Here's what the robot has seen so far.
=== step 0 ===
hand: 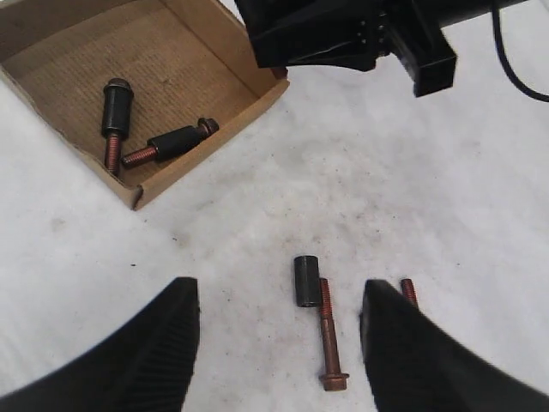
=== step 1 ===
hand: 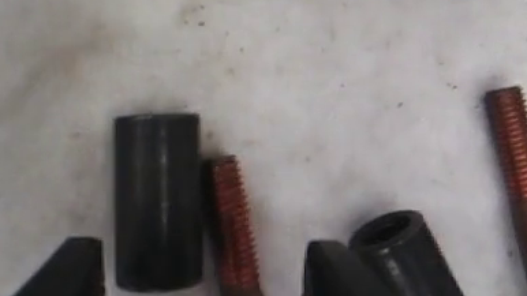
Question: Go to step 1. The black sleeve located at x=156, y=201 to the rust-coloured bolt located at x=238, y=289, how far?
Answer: It comes to 27 mm.

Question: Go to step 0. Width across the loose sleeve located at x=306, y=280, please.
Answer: Maybe 18 mm.

